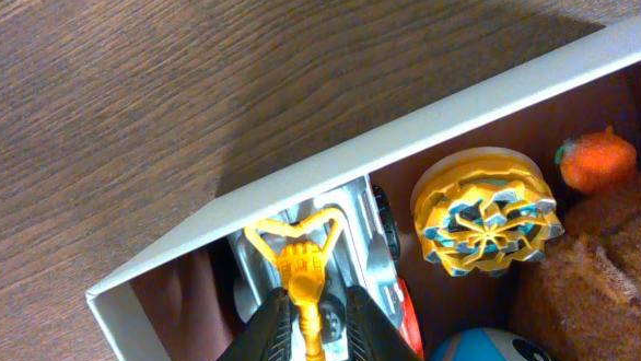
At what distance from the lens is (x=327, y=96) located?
16.0 centimetres

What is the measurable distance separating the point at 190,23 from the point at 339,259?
12.6 centimetres

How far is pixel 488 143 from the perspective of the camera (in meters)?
0.16

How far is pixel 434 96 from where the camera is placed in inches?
6.21

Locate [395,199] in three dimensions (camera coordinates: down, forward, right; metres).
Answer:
(0.009, 0.164, 0.035)

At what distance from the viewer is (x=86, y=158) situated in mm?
169

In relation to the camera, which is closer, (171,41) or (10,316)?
(171,41)

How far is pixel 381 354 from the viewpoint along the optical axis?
6.2 centimetres

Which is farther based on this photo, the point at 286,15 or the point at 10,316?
the point at 10,316

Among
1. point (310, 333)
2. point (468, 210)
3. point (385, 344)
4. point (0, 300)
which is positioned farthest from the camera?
point (0, 300)

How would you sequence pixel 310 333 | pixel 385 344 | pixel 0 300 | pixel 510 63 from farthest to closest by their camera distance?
pixel 0 300 > pixel 510 63 > pixel 310 333 > pixel 385 344

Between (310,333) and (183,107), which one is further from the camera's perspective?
(183,107)

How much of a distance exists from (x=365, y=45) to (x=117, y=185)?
13.4 cm

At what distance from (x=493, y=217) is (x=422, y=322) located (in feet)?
0.25

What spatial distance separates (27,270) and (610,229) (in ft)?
0.83

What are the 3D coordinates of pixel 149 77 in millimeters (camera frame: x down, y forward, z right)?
(-47, 162, -79)

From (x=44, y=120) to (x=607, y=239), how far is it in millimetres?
234

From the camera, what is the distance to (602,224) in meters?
0.12

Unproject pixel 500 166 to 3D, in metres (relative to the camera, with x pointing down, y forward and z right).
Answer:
(-0.005, 0.125, 0.064)

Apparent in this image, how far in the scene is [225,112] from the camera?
163mm

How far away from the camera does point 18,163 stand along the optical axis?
17.0cm

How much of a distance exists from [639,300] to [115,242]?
208 mm

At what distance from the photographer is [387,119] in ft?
0.53
